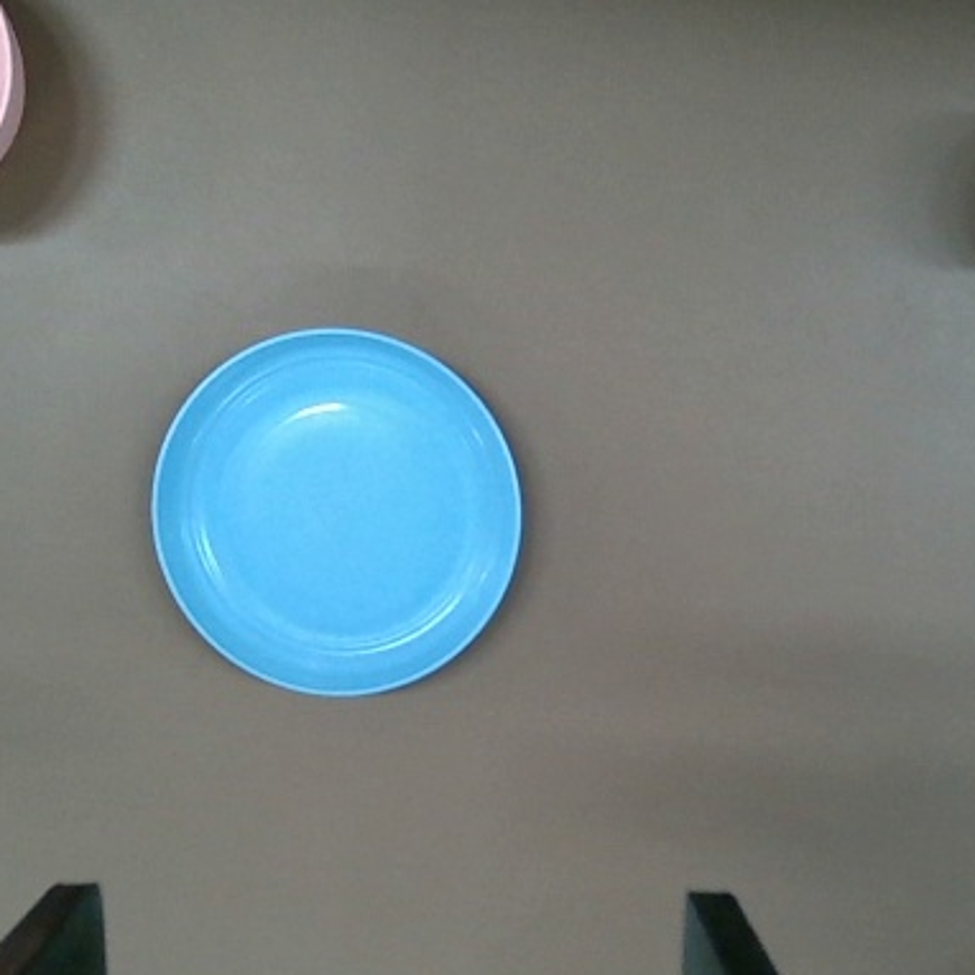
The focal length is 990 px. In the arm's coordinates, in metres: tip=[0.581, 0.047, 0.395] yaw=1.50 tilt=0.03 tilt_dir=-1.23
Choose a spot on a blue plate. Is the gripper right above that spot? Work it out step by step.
Blue plate: pixel (335, 511)
Where the gripper would land: (460, 574)
Gap right in the image ≈ -0.069 m
Gap up in the image ≈ 0.035 m
Image right, in the arm's axes = (cos(yaw), sin(yaw)) = (cos(1.50), sin(1.50)) = (0.071, 0.997)
Image up, in the arm's axes = (-sin(yaw), cos(yaw)) = (-0.997, 0.071)
Move = gap right × image right + gap up × image up = -0.069 × (0.071, 0.997) + 0.035 × (-0.997, 0.071) = (-0.040, -0.066) m
Goal = tip + move = (0.581, 0.047) + (-0.040, -0.066) = (0.541, -0.019) m
Length of the move = √((-0.040)² + (-0.066)²) = 0.077 m
Lined up (within 0.02 m)? 0.077 ≥ 0.02, so no
